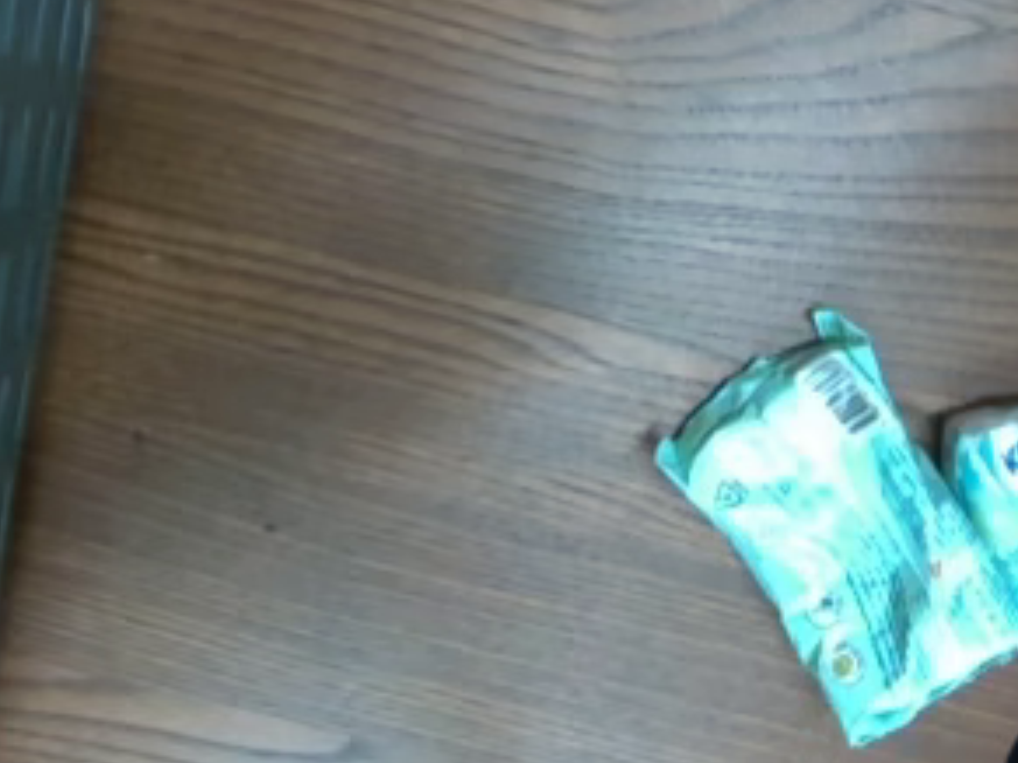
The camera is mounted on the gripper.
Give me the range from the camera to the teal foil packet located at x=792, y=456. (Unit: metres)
0.357 metres
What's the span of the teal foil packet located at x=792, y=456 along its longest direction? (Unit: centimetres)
11.6 centimetres
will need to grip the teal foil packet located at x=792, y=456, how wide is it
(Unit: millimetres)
66 millimetres
